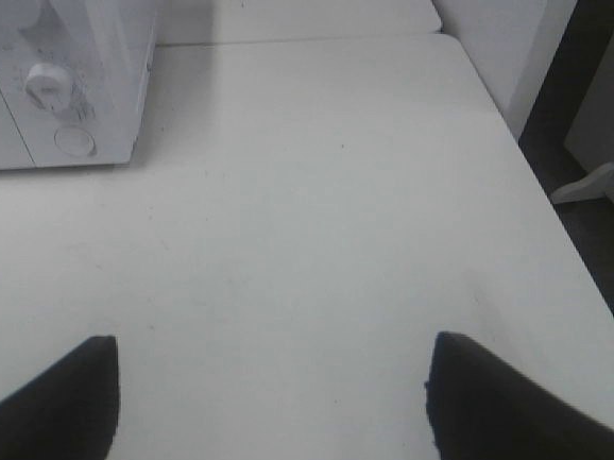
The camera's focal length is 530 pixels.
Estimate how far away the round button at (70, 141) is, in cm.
47.7
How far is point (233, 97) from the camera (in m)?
0.626
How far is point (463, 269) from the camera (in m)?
0.456
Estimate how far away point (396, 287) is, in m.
0.443
